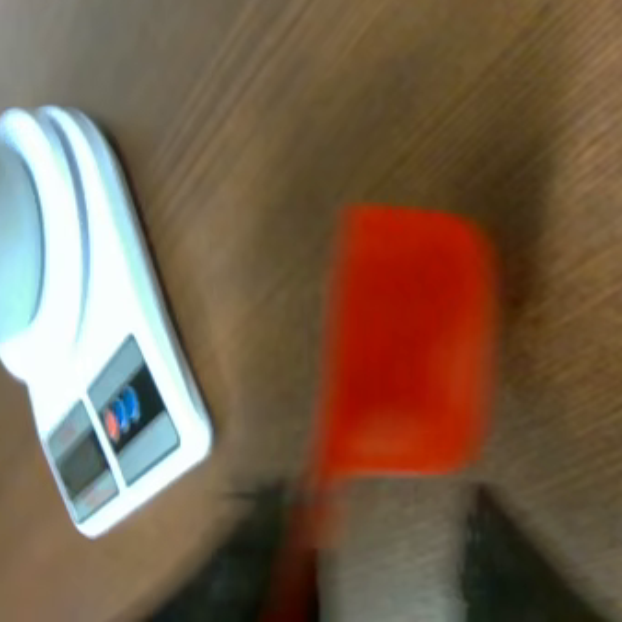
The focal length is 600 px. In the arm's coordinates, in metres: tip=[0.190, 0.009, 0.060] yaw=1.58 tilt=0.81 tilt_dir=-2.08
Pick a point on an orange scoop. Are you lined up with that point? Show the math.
Orange scoop: at (407, 335)
Going straight down, the gripper lands at: (579, 419)
Gap right in the image ≈ -0.012 m
Gap up in the image ≈ 0.024 m
Image right, in the arm's axes = (cos(yaw), sin(yaw)) = (cos(1.58), sin(1.58)) = (-0.009, 1.000)
Image up, in the arm's axes = (-sin(yaw), cos(yaw)) = (-1.000, -0.009)
Move = gap right × image right + gap up × image up = -0.012 × (-0.009, 1.000) + 0.024 × (-1.000, -0.009) = (-0.024, -0.012) m
Goal = tip + move = (0.190, 0.009) + (-0.024, -0.012) = (0.166, -0.003) m
Length of the move = √((-0.024)² + (-0.012)²) = 0.027 m
Lined up (within 0.02 m)? 0.027 ≥ 0.02, so no
